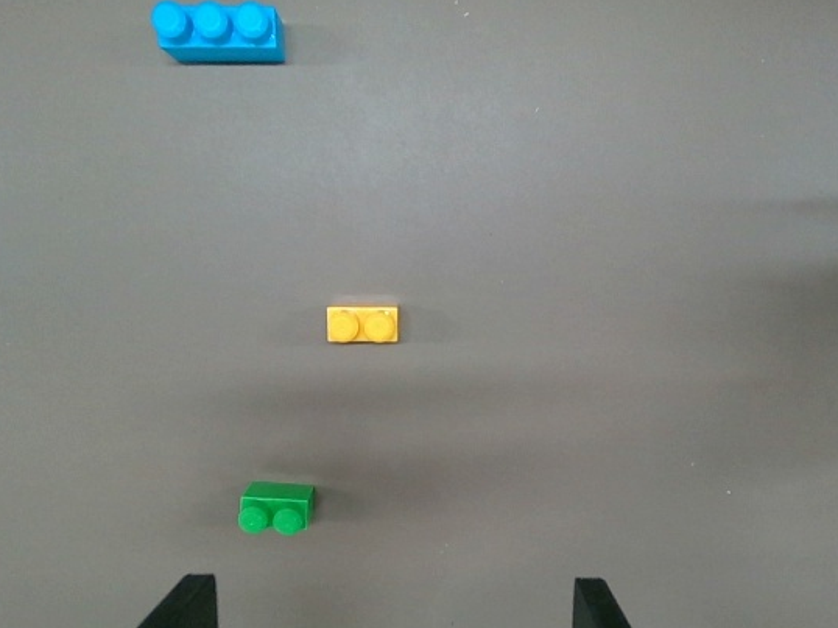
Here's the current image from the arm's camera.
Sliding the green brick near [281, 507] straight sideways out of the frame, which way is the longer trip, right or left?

right

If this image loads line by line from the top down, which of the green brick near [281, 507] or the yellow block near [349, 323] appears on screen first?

the yellow block

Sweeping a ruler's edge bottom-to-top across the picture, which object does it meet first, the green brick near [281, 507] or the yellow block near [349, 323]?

the green brick

